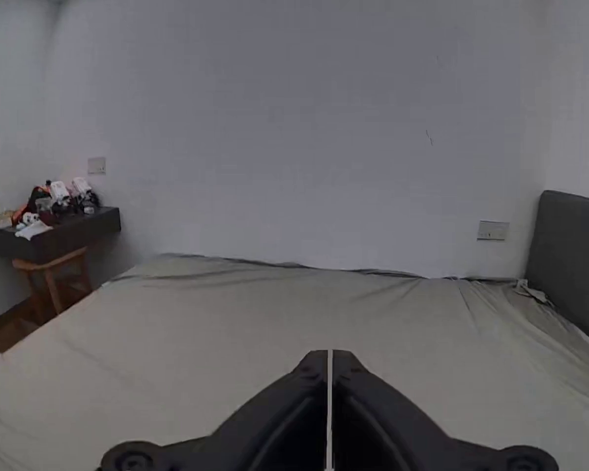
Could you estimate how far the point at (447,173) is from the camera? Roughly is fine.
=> 110 cm
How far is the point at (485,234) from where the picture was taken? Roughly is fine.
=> 113 cm
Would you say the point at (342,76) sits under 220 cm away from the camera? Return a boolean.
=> true
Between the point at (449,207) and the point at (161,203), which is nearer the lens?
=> the point at (449,207)
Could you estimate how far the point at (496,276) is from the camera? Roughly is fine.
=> 118 cm
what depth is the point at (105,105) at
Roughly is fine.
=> 128 cm
